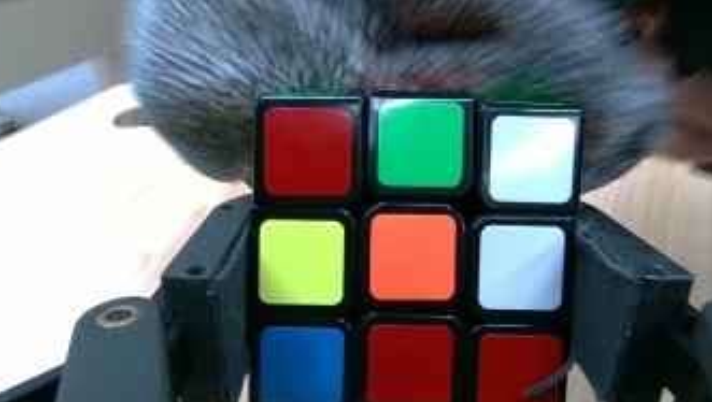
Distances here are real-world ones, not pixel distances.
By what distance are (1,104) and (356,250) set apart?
8.069ft

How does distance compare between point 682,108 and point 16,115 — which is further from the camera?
point 16,115

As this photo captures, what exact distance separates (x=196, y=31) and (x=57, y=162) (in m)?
0.346

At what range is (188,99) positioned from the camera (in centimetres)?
11.0

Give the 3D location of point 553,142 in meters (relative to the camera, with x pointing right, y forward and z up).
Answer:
(0.036, 0.086, 0.011)

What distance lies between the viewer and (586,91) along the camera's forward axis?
10.7 centimetres

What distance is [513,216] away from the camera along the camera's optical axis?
85mm

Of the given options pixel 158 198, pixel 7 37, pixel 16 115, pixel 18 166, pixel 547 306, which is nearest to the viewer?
pixel 547 306

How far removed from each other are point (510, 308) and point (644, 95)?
6.3 centimetres

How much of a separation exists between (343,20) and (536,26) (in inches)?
1.67

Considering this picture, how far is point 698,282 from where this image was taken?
9.55 inches

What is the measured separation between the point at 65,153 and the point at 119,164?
61 millimetres

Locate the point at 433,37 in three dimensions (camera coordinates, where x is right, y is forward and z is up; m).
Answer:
(0.017, 0.106, 0.037)

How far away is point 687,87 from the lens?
15.4 centimetres

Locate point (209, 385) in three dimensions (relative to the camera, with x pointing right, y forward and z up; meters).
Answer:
(-0.023, 0.074, -0.030)

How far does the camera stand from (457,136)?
3.33 inches

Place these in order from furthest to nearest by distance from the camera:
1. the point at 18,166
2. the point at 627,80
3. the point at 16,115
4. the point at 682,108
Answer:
the point at 16,115 > the point at 18,166 > the point at 682,108 > the point at 627,80

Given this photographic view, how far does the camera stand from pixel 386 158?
86 mm

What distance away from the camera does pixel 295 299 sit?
88mm

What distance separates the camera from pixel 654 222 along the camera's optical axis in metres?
0.282

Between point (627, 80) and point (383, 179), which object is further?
point (627, 80)

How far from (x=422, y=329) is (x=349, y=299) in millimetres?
15
